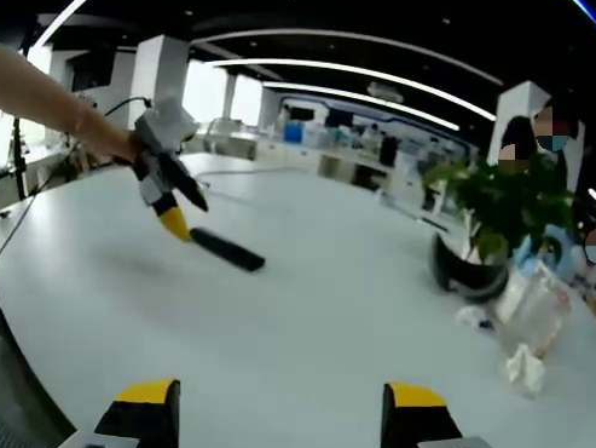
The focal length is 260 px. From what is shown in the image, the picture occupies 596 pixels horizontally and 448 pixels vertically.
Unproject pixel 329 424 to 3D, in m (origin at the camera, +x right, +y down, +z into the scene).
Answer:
(0.030, 0.165, 0.165)

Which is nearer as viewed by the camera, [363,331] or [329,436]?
[329,436]

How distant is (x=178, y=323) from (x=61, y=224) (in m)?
0.405

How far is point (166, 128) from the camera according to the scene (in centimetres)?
28.5

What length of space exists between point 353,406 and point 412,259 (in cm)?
39.7

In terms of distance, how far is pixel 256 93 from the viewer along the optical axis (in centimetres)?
500.2

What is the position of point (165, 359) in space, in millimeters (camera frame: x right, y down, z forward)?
(-124, 123, 191)

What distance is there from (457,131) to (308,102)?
10.295 ft

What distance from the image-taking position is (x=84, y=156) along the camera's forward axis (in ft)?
4.991

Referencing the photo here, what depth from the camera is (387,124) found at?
15.462 feet

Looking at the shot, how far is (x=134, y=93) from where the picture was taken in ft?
9.450

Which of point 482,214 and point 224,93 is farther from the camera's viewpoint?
point 224,93

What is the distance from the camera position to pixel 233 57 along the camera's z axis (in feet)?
13.374

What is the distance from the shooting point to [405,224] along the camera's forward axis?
762 mm

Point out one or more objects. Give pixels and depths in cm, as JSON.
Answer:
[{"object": "remote", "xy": [227, 252], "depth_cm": 37.8}]

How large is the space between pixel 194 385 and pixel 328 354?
5.51 inches

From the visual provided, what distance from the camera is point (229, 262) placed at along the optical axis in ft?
1.218

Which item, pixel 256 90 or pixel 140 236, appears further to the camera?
pixel 256 90
